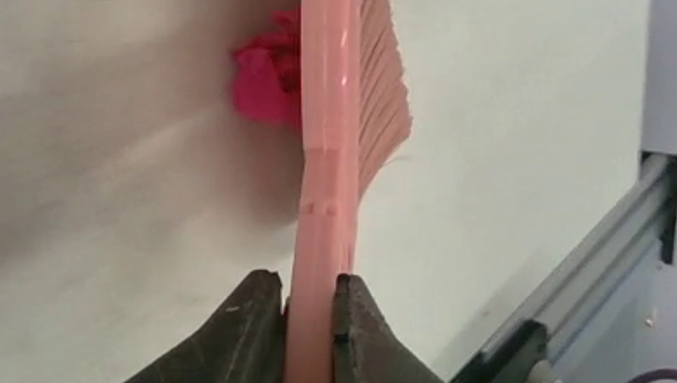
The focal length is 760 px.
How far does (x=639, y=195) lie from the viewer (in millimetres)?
514

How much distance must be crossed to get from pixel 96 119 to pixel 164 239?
4.1 cm

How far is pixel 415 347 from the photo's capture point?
12.83 inches

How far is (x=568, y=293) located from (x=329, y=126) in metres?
0.334

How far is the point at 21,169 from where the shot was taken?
0.171 m

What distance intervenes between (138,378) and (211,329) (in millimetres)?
18

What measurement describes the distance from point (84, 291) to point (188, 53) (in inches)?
2.65

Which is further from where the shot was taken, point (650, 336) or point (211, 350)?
point (650, 336)

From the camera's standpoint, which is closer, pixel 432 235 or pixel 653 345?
pixel 432 235

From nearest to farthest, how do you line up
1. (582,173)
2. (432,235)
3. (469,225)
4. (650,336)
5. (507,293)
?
1. (432,235)
2. (469,225)
3. (507,293)
4. (582,173)
5. (650,336)

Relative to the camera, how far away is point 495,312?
38.0 cm

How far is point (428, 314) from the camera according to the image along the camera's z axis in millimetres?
328

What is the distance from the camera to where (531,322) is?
41.4 centimetres

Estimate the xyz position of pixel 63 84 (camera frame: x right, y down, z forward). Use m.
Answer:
(-0.064, -0.025, 0.174)

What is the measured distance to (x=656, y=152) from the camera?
54.5 cm

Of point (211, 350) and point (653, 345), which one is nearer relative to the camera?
point (211, 350)

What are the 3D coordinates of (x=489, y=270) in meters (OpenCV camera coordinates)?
(0.073, 0.038, 0.364)

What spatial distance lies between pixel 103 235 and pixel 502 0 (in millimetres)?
200

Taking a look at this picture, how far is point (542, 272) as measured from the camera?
0.413 meters

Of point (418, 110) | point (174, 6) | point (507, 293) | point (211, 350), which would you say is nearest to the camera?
point (211, 350)

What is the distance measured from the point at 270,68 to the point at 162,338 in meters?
0.082

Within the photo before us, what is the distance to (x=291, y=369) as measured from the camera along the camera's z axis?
115 millimetres

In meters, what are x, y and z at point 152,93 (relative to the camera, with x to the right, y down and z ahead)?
(-0.048, -0.025, 0.193)
